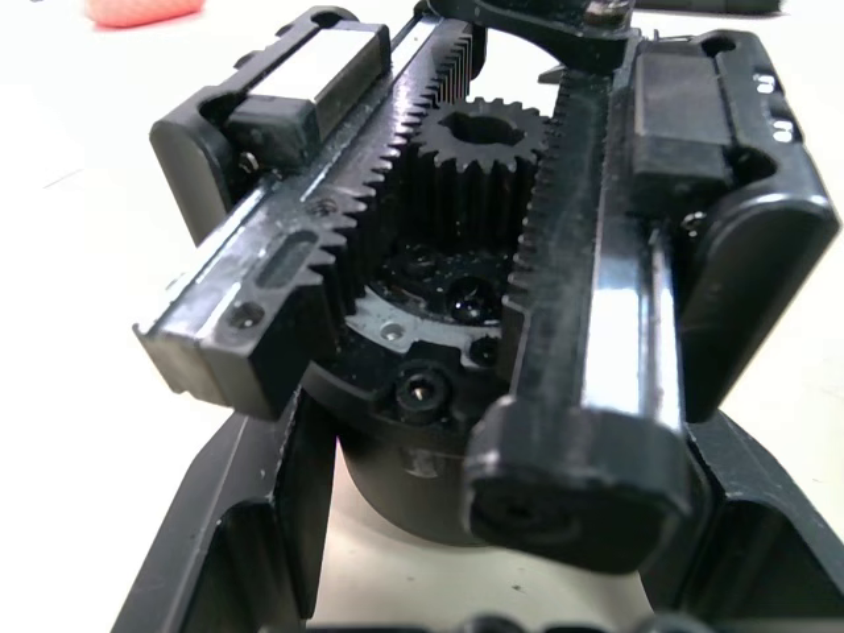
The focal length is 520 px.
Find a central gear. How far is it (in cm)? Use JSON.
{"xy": [476, 150], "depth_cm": 6.4}
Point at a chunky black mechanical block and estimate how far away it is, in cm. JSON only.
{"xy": [452, 244], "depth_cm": 7.1}
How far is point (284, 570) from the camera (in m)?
0.064
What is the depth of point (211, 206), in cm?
6.1
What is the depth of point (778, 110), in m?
0.056
